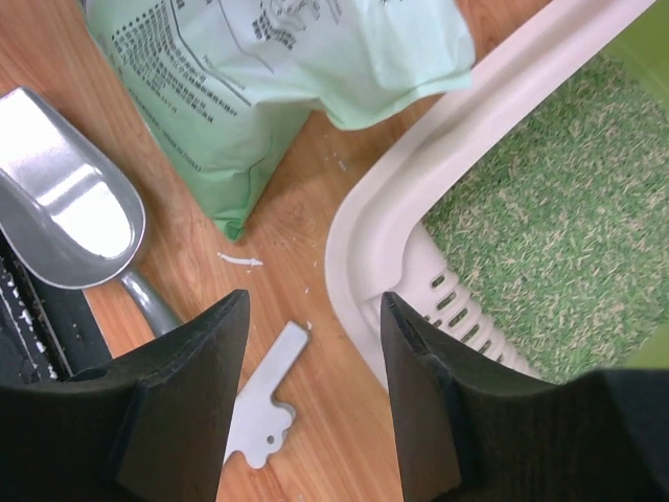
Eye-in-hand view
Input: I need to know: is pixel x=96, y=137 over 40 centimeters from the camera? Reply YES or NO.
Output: NO.
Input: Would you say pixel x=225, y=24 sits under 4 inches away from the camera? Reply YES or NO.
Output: NO.
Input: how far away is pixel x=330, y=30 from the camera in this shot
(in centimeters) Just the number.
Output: 18.2
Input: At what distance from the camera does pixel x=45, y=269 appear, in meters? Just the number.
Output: 0.254
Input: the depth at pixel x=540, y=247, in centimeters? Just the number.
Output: 32.5
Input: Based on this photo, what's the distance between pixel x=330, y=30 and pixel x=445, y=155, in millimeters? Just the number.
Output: 85
